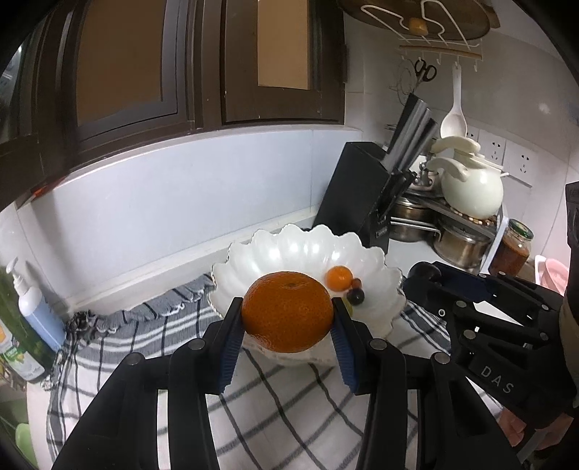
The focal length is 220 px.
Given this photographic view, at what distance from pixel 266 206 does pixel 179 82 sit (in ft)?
1.132

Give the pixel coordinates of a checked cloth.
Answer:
(290, 416)

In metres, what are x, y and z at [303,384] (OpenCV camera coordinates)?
(0.020, 0.172, 0.237)

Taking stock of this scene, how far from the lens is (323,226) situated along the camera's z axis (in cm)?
42.7

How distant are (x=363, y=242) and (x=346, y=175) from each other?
13.0 cm

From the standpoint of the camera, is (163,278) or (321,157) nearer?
(163,278)

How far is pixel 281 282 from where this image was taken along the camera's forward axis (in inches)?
4.18

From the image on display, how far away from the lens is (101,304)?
286 millimetres

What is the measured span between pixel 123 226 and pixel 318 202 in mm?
437

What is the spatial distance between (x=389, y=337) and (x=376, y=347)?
0.870 feet

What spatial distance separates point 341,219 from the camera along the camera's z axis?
0.432 m

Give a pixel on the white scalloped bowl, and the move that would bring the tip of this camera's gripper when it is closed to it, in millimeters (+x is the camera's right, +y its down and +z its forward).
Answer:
[308,250], offset (41, -27, 294)

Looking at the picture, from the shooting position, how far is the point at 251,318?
97 millimetres

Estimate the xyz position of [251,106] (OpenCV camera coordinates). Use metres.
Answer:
(-0.073, -0.288, 0.389)

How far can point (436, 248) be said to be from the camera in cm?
46.5

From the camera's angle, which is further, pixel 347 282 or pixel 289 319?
pixel 347 282

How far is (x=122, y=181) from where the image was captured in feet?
0.847

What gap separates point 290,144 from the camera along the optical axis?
0.415 meters

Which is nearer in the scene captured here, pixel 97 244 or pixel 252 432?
pixel 252 432
